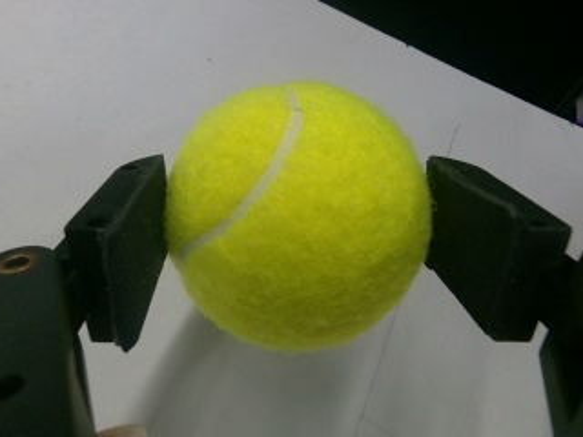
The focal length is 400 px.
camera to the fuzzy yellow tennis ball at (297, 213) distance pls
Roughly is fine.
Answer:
83 millimeters.
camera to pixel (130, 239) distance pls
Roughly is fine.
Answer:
81 millimeters.
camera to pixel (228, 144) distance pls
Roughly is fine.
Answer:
89 millimeters.
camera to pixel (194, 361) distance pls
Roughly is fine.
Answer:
143 millimeters.
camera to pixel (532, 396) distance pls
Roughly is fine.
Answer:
171 millimeters.
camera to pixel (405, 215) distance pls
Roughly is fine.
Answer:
91 millimeters.
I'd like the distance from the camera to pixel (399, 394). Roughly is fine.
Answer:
157 millimeters.
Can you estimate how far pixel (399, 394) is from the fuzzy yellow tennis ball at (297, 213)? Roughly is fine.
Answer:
110 millimeters.
